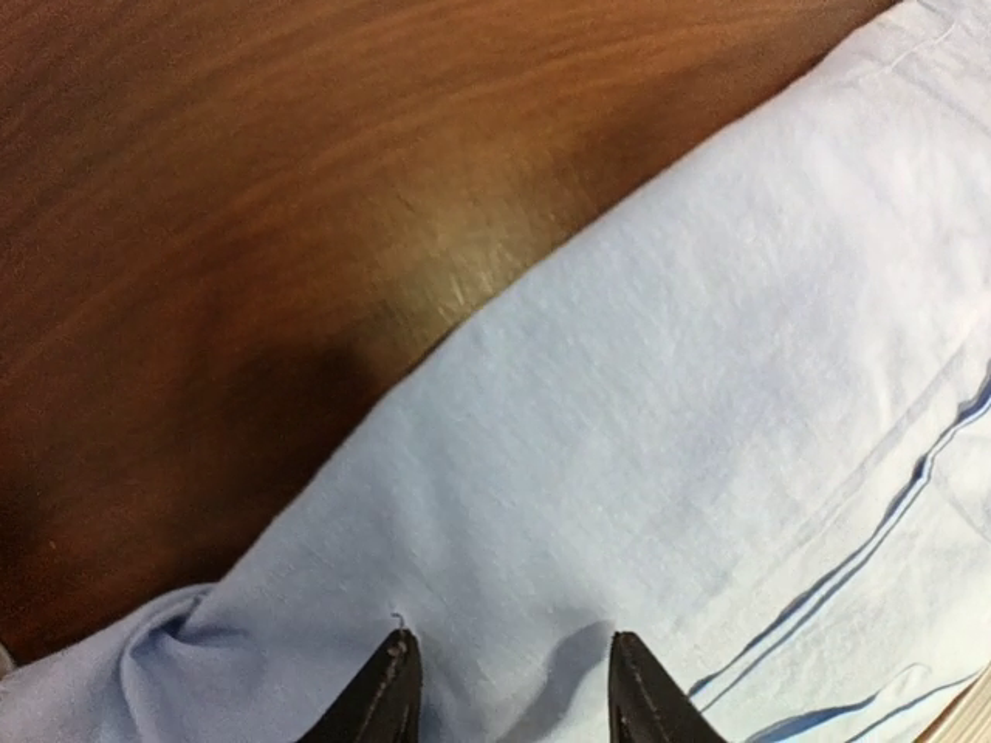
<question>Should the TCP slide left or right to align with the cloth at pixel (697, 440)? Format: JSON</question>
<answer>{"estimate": "right"}</answer>
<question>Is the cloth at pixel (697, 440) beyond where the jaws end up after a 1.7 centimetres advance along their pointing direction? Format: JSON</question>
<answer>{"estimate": true}</answer>
